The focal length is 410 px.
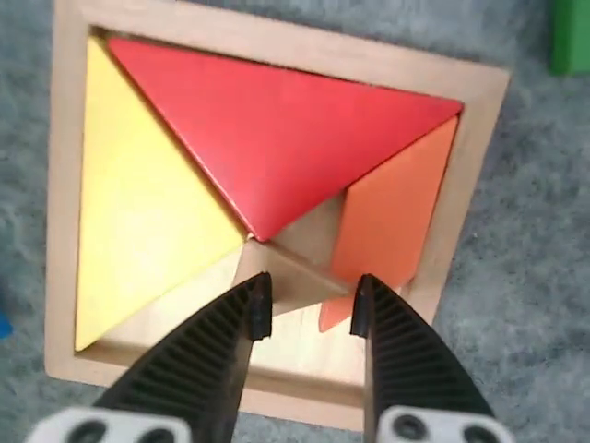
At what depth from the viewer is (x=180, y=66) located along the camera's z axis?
11.2 centimetres

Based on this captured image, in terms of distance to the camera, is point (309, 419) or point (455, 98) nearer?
point (455, 98)

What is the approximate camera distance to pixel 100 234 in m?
0.128

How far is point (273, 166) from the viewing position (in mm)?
118

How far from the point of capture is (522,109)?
0.401 feet

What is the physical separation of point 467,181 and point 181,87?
0.084 m

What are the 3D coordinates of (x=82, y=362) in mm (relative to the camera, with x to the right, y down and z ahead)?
(-74, 47, 140)

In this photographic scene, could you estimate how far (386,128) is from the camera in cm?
11.5

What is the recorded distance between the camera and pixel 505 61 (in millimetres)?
119

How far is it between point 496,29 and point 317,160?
62 millimetres

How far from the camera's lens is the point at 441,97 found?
0.113 m

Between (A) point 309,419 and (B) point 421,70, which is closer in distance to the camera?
(B) point 421,70

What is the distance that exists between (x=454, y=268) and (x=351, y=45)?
0.076m

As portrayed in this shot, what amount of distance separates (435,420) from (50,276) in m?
0.121

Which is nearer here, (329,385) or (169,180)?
(169,180)

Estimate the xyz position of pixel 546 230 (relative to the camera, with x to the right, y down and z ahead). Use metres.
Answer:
(0.077, 0.003, 0.132)

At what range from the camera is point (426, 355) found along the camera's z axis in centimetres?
9.4

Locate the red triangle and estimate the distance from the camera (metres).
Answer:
(277, 139), 0.116 metres
